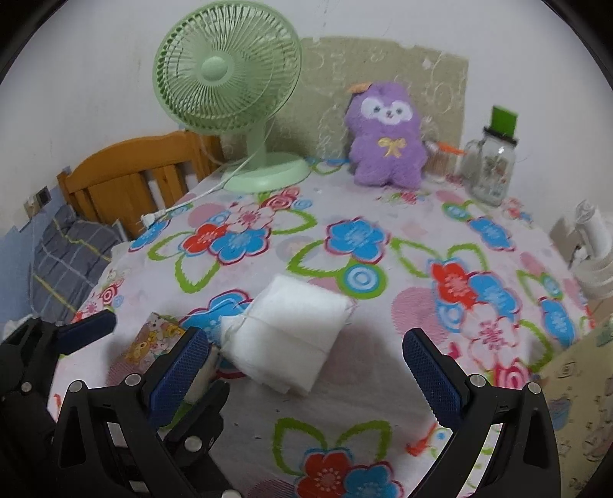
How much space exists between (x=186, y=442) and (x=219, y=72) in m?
0.35

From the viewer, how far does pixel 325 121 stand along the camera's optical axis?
442 millimetres

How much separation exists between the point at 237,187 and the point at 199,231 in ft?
0.40

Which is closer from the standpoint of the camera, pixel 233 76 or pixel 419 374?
pixel 419 374

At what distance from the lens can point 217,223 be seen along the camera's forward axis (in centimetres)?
31.5

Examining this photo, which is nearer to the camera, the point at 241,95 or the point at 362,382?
the point at 362,382

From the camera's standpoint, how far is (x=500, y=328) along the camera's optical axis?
0.16 m

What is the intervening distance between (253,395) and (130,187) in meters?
0.78

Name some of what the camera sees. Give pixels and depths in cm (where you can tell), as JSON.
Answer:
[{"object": "fuzzy purple plush toy", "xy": [387, 138], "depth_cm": 33.0}, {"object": "pale green desk fan", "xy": [230, 88], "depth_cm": 23.3}, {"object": "flower-print tablecloth", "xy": [382, 420], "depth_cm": 12.7}, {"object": "green straw", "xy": [504, 121]}]

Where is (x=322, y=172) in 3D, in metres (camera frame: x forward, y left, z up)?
(0.430, -0.034, 0.173)

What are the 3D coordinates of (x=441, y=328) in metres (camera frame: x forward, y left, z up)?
(0.174, -0.119, -0.057)

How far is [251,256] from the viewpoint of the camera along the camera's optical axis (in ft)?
0.85

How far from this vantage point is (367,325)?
0.610ft

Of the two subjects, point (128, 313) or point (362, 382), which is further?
point (128, 313)

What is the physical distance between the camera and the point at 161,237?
0.30m

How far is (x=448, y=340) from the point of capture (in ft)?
0.54

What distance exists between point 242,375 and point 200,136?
515 mm

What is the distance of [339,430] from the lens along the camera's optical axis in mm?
126
